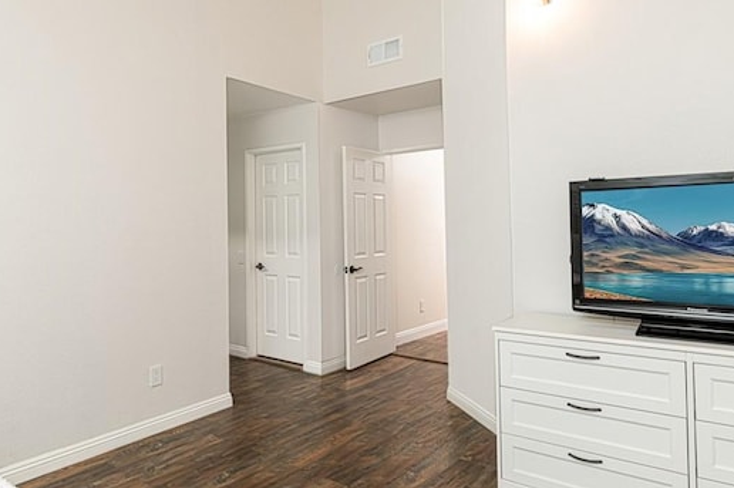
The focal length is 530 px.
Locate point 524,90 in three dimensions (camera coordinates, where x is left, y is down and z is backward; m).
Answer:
(-0.88, -0.87, -3.00)

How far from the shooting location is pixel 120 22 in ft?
9.86

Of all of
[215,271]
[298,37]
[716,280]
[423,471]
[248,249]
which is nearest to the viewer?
[716,280]

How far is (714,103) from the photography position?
2464 millimetres

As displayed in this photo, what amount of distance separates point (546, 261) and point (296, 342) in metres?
2.57

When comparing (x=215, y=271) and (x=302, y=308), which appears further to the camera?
(x=302, y=308)

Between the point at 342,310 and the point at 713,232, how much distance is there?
2995 mm

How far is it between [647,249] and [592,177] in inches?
20.8

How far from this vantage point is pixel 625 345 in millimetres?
2225

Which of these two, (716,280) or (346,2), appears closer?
(716,280)

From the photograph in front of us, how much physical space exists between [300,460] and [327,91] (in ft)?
9.66

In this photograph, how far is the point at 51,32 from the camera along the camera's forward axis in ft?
8.83

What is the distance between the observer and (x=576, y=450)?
7.74ft

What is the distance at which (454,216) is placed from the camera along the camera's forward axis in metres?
3.65

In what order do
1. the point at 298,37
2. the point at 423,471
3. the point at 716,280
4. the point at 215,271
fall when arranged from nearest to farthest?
the point at 716,280 → the point at 423,471 → the point at 215,271 → the point at 298,37

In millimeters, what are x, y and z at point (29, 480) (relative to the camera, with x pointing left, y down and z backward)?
(1720, 1200, -2620)

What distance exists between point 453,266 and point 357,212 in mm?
1380

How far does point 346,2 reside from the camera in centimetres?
439

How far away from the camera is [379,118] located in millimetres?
5137

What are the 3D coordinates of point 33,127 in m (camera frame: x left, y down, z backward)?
(1.75, -0.61, -2.63)

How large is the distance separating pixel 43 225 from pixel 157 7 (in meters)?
1.54

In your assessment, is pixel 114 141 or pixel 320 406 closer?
pixel 114 141

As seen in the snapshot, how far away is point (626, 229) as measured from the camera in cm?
246
